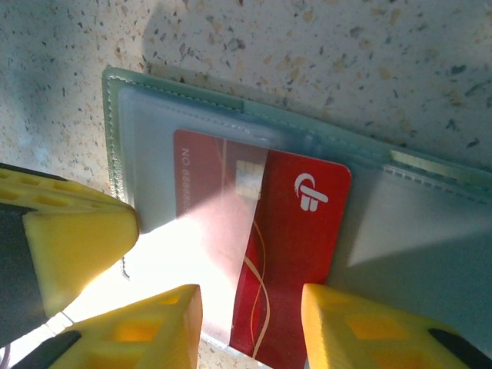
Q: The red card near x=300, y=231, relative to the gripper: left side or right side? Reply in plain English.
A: The side of the gripper that the red card near x=300, y=231 is on is the right.
